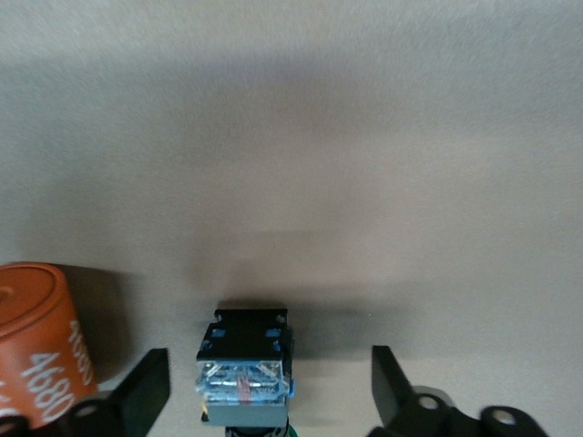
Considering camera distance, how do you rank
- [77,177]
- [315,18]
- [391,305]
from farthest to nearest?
[391,305] → [77,177] → [315,18]

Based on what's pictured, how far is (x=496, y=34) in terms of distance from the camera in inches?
4.02

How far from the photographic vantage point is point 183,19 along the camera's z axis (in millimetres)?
104

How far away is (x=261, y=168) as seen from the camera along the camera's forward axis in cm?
12.4

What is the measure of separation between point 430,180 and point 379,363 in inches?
2.80

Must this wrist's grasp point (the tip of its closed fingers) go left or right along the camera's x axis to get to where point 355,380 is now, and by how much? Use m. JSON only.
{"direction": "right", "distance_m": 0.040}

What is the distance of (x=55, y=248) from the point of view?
143 millimetres

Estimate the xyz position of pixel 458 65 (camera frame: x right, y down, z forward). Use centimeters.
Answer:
(5.0, -4.8, 10.6)

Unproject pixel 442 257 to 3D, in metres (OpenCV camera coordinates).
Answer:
(0.057, 0.014, 0.137)

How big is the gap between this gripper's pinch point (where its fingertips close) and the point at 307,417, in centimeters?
4.8

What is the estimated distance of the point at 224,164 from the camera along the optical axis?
4.87 inches

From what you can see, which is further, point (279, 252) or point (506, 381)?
point (506, 381)

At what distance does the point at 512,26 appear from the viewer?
0.101 metres

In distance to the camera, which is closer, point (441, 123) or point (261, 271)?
point (441, 123)

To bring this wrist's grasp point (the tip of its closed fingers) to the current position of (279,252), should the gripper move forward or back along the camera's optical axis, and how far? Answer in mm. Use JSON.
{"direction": "back", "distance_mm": 25}

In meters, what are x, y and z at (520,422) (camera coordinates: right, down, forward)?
(0.060, 0.053, 0.093)

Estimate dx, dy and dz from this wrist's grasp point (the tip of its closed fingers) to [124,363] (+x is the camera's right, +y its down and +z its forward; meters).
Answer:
(-0.073, 0.007, 0.008)

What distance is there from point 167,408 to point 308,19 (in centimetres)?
19.3

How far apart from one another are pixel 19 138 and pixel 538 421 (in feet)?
0.858

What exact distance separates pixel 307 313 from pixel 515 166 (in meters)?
0.097

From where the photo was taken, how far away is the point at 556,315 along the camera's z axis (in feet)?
0.483

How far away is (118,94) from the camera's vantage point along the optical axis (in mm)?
114

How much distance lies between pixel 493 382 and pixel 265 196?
0.464ft

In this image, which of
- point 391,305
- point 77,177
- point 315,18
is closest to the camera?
point 315,18

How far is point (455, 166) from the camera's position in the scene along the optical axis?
12.0cm

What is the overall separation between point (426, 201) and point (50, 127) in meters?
0.134

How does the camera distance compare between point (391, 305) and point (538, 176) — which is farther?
point (391, 305)
